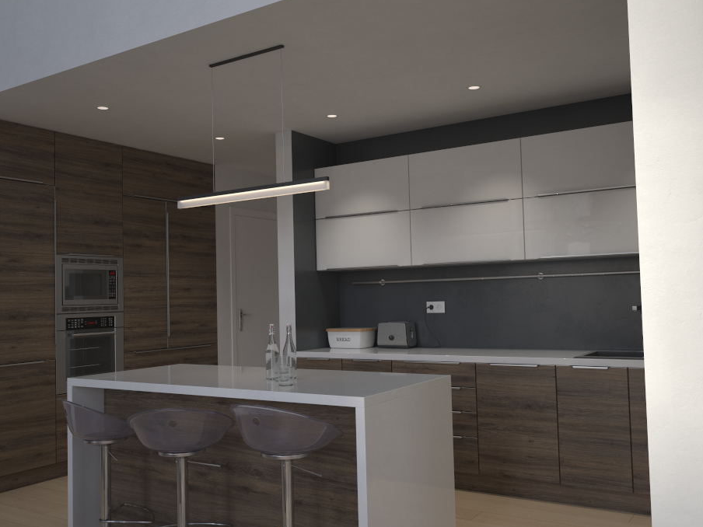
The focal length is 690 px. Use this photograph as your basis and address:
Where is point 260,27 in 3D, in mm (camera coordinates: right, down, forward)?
(-425, -1098, 3207)

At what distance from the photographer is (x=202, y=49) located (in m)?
3.46

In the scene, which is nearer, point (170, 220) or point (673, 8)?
point (673, 8)

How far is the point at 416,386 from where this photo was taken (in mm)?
3013

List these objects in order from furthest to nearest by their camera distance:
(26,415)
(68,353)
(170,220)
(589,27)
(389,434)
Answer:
(68,353)
(170,220)
(26,415)
(589,27)
(389,434)

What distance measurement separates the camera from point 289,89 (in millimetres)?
4165

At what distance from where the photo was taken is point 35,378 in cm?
477

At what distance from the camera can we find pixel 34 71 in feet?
12.7

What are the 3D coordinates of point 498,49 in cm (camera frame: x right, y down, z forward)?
(76, -111, 358)

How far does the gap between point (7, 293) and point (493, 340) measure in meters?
3.35

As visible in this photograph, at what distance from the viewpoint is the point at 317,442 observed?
2.65m

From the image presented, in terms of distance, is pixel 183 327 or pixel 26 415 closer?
pixel 26 415

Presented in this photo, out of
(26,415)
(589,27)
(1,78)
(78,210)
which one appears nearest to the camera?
(589,27)

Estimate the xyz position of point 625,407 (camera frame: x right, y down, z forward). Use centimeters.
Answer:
(152, 80, 383)

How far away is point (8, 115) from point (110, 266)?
134 cm

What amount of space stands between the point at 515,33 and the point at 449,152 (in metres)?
1.45

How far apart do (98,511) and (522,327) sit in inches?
114

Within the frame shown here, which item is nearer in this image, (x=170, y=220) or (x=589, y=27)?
(x=589, y=27)

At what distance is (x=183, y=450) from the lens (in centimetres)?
296

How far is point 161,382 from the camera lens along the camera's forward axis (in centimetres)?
330

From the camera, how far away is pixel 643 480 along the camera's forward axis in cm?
377

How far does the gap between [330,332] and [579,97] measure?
2.45 meters

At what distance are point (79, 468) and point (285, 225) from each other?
2253 millimetres
